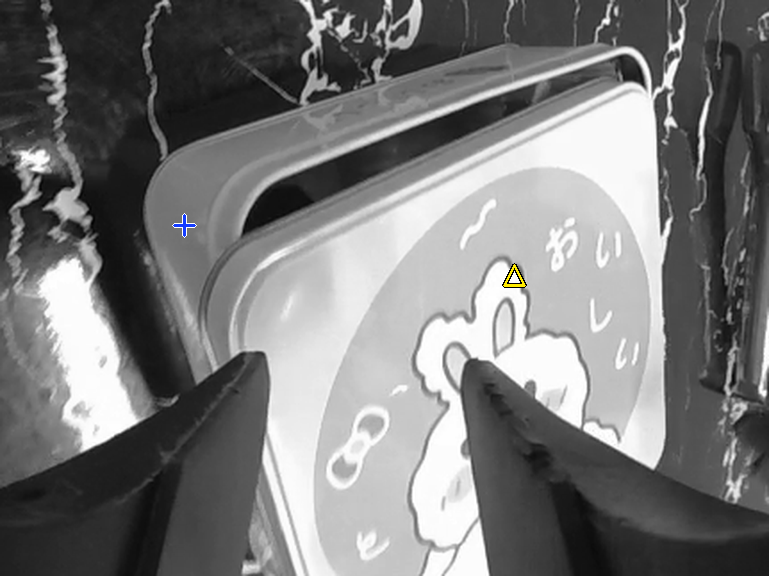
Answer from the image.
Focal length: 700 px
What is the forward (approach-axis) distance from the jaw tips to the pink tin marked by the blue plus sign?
around 0.048m

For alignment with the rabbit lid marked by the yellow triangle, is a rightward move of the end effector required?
yes

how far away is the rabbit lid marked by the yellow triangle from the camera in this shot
around 0.224m

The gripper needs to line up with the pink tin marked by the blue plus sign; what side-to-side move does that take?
left 0.048m

